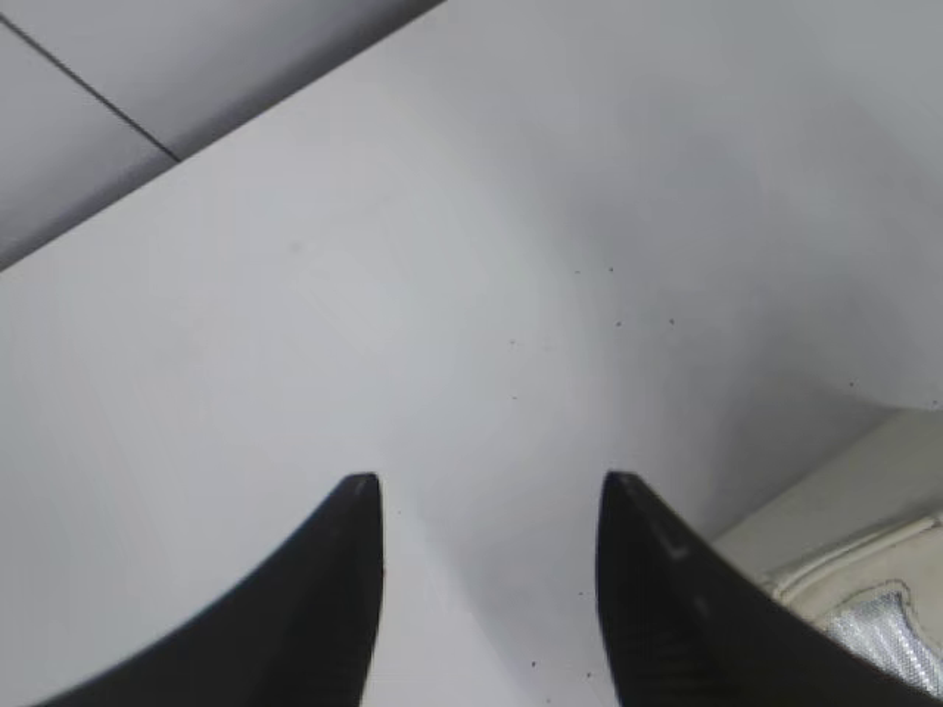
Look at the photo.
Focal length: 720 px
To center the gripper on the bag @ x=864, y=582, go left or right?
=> right
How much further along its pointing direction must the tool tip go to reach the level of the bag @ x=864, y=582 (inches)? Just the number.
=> 3.7
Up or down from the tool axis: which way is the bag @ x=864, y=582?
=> down
